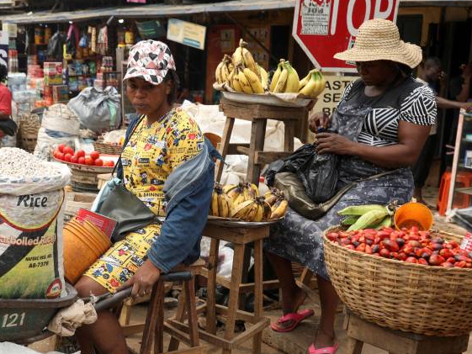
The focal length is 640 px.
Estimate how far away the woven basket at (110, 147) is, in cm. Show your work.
Endpoints: (94, 144), (122, 149)
Real span ~ 30.6 cm
Span in pixels = sqrt((122 - 94)**2 + (149 - 144)**2) = 28 px
Depth = focal length * real span / span in pixels = 640 * 30.6 / 28 = 699.4 cm
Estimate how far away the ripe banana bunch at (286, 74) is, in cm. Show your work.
Endpoints: (282, 58), (282, 93)
Real span ~ 24.7 cm
Span in pixels = 93 - 58 = 35 px
Depth = focal length * real span / span in pixels = 640 * 24.7 / 35 = 451.7 cm
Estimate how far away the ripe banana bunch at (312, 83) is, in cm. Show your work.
Endpoints: (314, 68), (314, 98)
Real span ~ 21.6 cm
Span in pixels = 98 - 68 = 30 px
Depth = focal length * real span / span in pixels = 640 * 21.6 / 30 = 460.8 cm
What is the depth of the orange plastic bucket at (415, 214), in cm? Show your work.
Endpoints: (393, 216), (433, 216)
Real span ~ 17.8 cm
Span in pixels = 433 - 393 = 40 px
Depth = focal length * real span / span in pixels = 640 * 17.8 / 40 = 284.8 cm
